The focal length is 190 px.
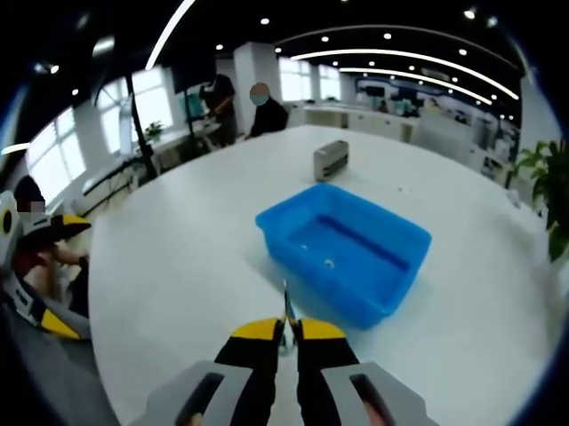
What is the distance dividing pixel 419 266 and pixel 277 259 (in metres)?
0.159

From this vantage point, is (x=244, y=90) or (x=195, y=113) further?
(x=244, y=90)

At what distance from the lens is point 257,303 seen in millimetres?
185

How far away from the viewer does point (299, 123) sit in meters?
2.707

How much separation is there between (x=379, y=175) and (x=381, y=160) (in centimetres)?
13.3

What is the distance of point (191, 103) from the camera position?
1.238m

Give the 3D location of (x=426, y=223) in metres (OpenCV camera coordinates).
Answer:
(0.242, -0.004, 0.263)

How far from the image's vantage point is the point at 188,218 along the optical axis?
32.2 cm

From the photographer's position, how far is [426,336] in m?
0.128

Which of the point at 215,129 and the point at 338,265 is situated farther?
the point at 215,129

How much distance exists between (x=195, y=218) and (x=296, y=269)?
0.735 ft

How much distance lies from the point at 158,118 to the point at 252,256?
13.421 ft

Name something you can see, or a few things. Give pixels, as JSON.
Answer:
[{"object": "tweezers", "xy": [285, 301]}]

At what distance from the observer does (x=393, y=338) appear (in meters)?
0.137

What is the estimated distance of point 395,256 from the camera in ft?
0.696

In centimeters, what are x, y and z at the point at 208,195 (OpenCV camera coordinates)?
(-17.2, -6.5, 38.7)

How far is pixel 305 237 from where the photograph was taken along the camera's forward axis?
0.842 feet

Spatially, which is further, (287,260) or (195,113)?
(195,113)
